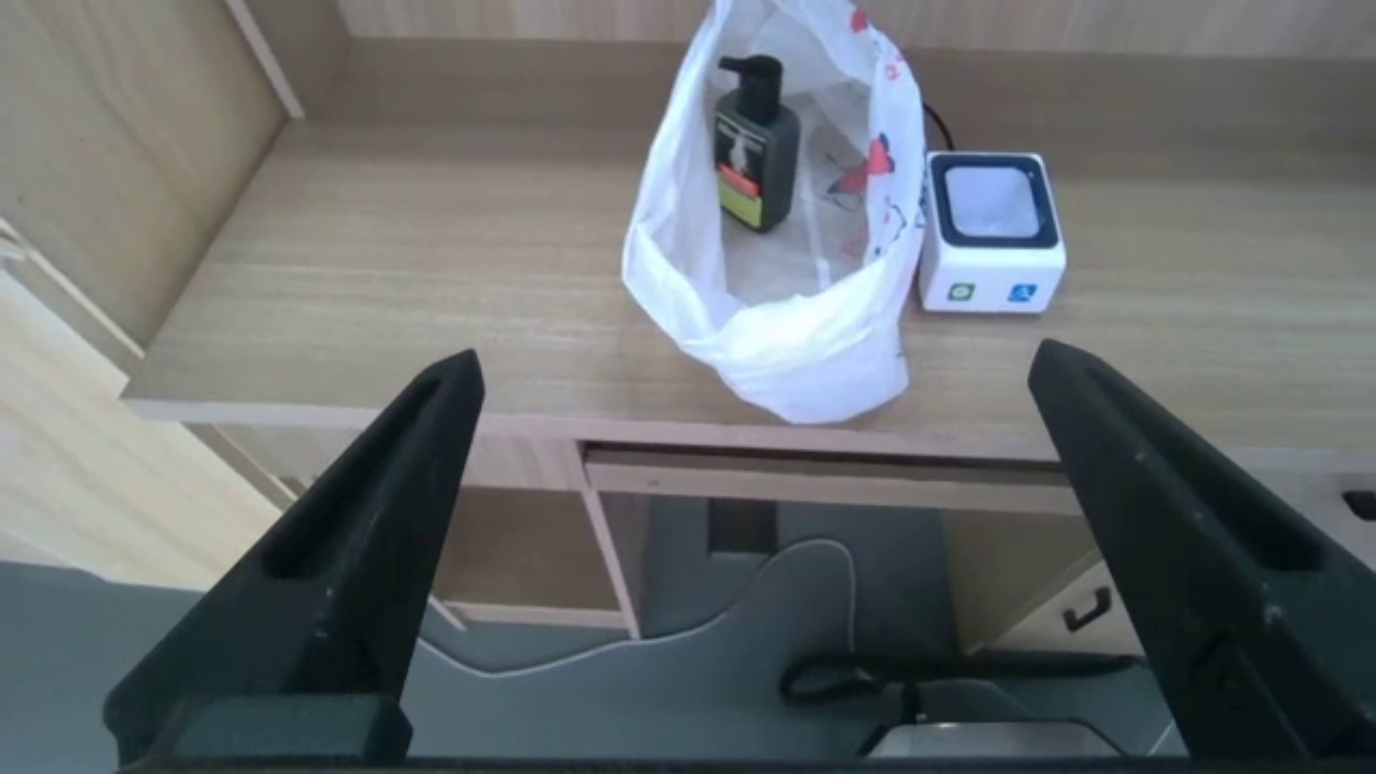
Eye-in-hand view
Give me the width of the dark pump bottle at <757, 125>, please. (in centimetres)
Close to 6.5 centimetres.
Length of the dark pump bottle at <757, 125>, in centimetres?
around 13.4 centimetres
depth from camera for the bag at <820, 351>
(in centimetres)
43.4 centimetres or so.
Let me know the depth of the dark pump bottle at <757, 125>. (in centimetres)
Around 52.5 centimetres.
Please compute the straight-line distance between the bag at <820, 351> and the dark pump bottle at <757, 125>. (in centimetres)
Close to 19.7 centimetres.
